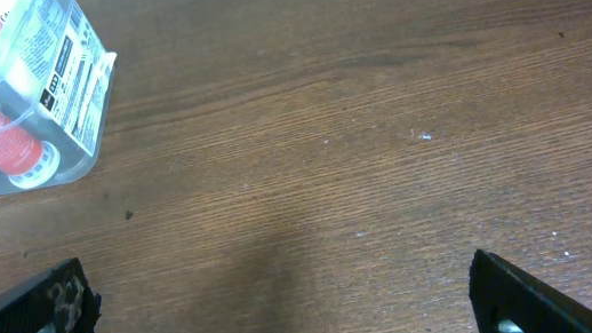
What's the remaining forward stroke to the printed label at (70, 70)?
Around 5.8 in to go.
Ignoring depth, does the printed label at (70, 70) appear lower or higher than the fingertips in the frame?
The printed label at (70, 70) is higher in the frame.
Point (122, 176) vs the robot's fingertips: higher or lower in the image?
Point (122, 176) is higher in the image.
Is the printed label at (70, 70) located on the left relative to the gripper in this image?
Yes
